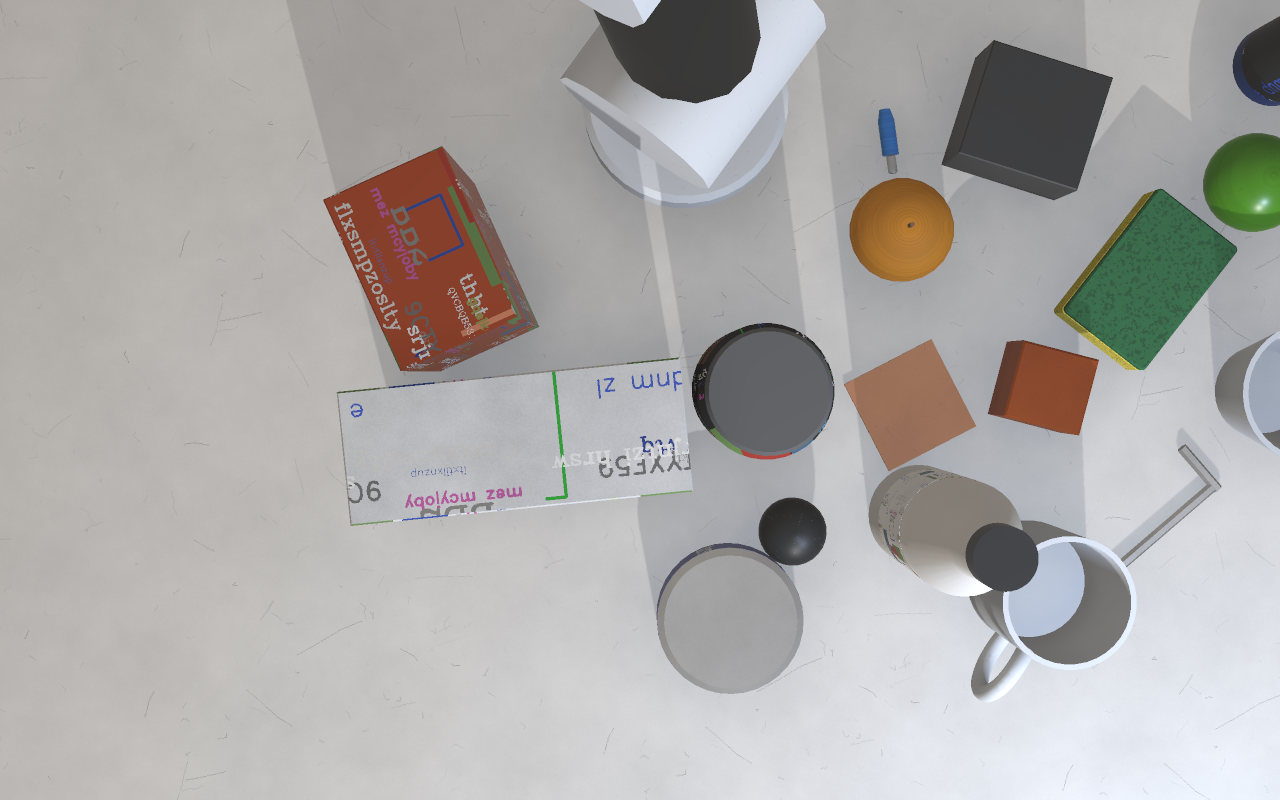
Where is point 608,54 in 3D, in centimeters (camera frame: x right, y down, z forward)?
(-1.5, -16.3, 76.3)

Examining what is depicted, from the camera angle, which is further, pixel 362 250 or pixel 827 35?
pixel 827 35

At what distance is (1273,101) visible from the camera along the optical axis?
0.950 m

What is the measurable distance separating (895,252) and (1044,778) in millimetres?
330

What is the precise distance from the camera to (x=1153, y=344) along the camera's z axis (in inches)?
36.90

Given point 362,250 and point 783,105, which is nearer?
point 362,250

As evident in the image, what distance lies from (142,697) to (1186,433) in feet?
2.115

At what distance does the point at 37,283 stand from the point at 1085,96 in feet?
2.038

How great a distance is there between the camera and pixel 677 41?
660 mm

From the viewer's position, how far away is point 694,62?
69.6 centimetres

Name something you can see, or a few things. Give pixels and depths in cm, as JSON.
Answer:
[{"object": "box", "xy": [430, 263], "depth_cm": 80.6}, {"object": "sponge", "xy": [1145, 280], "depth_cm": 93.7}]

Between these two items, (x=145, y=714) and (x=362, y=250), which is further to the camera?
(x=145, y=714)

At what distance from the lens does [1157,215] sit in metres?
0.936

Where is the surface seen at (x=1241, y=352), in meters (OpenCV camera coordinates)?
(0.349, -0.028, 0.938)

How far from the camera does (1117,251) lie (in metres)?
0.936

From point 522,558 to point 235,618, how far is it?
0.176 metres

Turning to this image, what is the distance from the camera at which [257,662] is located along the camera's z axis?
3.181ft

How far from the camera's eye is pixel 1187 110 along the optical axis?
96.4cm
